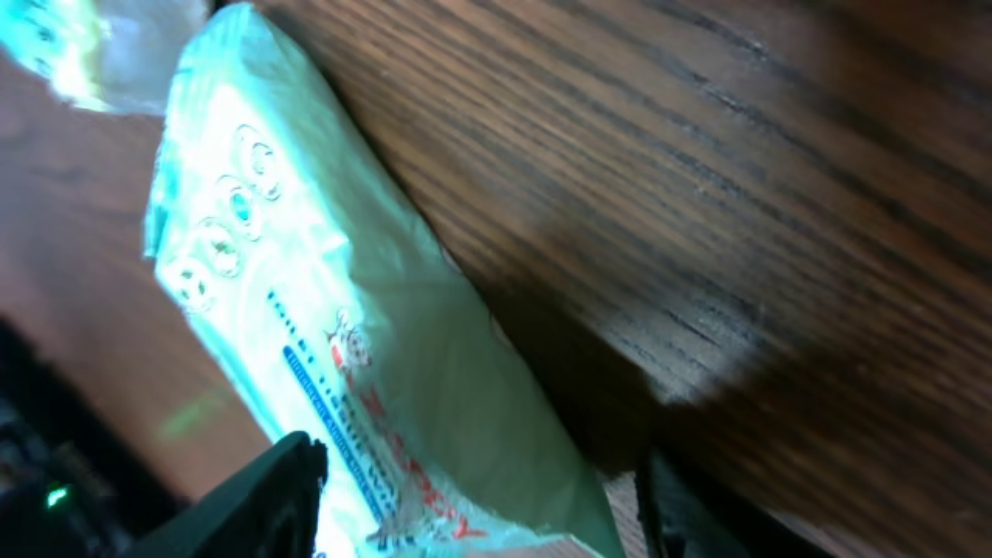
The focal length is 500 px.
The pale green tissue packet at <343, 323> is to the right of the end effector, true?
No.
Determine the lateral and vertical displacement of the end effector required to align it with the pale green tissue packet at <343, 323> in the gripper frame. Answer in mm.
It's 27 mm to the left and 25 mm up.
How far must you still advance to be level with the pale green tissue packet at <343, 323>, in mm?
8 mm ahead.
